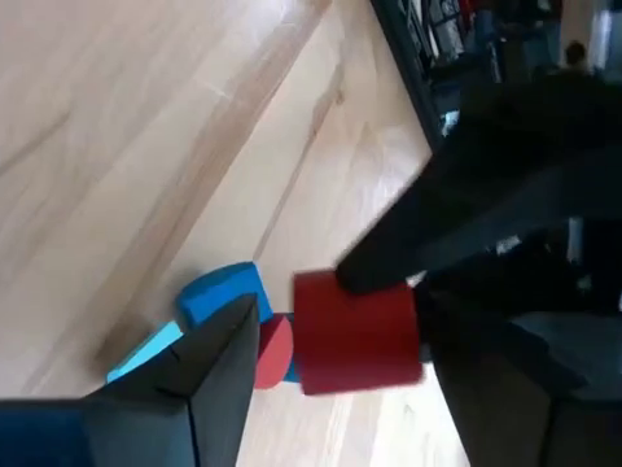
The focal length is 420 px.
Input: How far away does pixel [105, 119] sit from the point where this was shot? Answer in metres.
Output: 0.17 metres
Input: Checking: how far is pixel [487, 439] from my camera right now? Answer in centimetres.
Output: 7 centimetres
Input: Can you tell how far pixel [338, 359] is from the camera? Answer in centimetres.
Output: 10 centimetres
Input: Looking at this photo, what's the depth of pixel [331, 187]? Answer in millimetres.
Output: 320 millimetres
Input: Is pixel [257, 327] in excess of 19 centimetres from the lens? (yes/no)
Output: no
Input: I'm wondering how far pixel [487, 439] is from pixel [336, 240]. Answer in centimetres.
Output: 25 centimetres
